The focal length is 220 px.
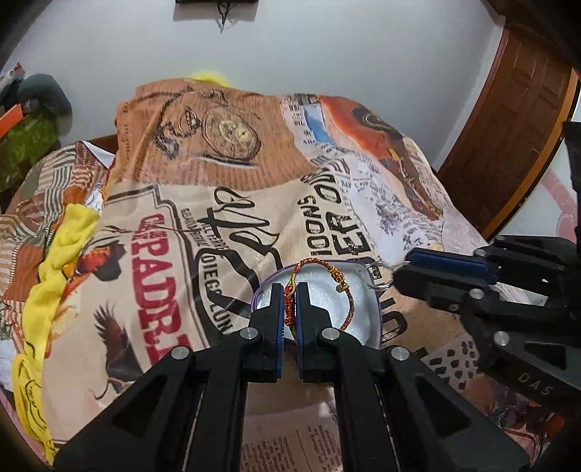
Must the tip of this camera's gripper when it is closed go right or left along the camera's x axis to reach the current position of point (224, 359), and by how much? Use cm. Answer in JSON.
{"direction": "left", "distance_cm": 2.2}

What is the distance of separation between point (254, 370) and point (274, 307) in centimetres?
3.7

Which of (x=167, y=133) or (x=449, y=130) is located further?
(x=449, y=130)

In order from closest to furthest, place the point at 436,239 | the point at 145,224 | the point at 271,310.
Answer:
the point at 271,310
the point at 436,239
the point at 145,224

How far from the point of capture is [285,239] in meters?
0.210

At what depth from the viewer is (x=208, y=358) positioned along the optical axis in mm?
68

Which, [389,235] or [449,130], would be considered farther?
[449,130]

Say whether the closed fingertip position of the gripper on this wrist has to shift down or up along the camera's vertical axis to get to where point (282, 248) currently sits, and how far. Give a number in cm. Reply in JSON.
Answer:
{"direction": "up", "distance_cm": 2.1}

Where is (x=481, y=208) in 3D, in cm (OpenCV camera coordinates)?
(159.0, -21.0, 134.9)

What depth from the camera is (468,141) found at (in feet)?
4.556

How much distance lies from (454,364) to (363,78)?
1.484 m

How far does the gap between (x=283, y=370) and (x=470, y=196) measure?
2.085 metres

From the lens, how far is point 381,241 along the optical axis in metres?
0.242

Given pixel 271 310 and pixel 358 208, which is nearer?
pixel 271 310

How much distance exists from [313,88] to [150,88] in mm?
1021

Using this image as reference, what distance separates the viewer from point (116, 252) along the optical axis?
154 millimetres

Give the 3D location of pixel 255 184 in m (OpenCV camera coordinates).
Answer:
(-0.061, -0.085, 0.371)

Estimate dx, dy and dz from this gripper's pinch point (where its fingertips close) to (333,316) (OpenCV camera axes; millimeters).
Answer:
(32, 27, 27)

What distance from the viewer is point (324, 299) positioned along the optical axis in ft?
0.539

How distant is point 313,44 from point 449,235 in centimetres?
119.7

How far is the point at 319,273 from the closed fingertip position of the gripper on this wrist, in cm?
5.0

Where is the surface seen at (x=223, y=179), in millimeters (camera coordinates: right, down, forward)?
(-109, -89, 341)

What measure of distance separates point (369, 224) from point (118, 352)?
0.927 feet

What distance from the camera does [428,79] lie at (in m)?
1.113

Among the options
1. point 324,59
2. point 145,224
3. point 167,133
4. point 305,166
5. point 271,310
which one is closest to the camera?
point 271,310

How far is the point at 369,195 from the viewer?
29.4 cm

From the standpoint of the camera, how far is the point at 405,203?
0.339 metres
